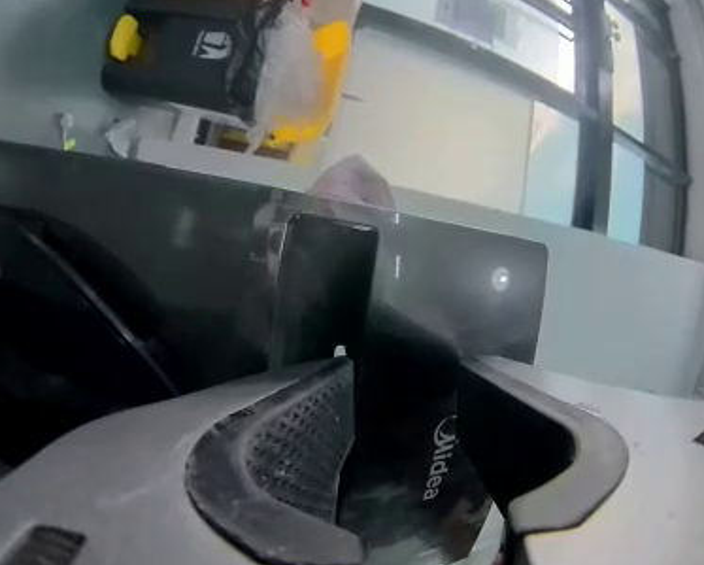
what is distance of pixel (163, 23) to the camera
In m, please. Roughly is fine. 0.5 m
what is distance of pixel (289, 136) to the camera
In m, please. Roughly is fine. 0.8 m
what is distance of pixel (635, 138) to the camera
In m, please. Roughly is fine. 1.5 m
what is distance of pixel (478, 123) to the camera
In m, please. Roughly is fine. 1.4 m
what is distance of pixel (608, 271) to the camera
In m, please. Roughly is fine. 1.3 m
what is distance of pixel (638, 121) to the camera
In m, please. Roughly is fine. 1.5 m
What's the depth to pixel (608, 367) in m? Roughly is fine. 1.5 m
